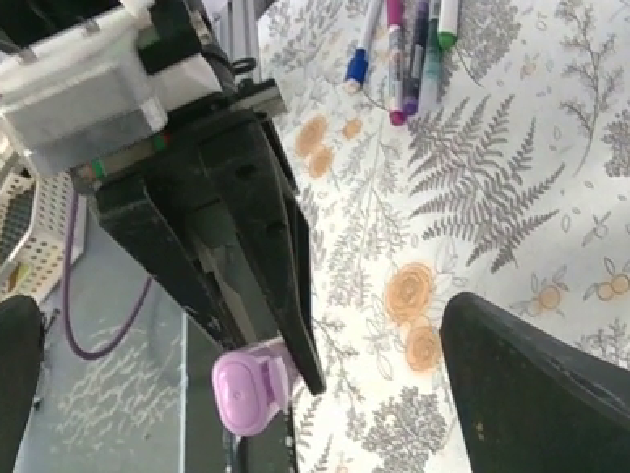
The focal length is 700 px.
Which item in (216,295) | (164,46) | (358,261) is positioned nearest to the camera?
(164,46)

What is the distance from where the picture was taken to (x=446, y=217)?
1.484 feet

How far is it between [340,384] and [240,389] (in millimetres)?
276

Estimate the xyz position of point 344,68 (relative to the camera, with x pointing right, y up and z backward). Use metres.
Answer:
(0.024, 0.149, -0.621)

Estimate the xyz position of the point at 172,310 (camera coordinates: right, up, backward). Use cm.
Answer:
(-13.9, -7.1, -67.3)

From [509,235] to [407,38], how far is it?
0.220m

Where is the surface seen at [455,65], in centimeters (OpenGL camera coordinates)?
(9.9, 12.2, -50.5)

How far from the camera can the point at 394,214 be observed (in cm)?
49.2

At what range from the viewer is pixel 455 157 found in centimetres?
46.7

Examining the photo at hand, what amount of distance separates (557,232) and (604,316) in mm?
56

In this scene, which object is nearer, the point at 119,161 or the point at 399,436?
the point at 119,161

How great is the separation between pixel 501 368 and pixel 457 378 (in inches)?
0.97

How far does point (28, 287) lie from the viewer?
37.74 inches

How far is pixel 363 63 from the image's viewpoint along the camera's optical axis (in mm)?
587

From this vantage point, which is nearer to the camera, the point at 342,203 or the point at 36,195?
the point at 342,203

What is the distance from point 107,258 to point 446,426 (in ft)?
1.924

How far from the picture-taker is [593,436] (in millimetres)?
88

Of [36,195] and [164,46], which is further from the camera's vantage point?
[36,195]

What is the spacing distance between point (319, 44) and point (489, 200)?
31.1 cm

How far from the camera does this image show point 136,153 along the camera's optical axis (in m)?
0.232

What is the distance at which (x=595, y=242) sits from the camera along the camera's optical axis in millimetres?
368

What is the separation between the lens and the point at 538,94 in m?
0.437

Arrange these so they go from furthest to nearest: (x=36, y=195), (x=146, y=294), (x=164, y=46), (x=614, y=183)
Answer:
(x=36, y=195), (x=146, y=294), (x=614, y=183), (x=164, y=46)
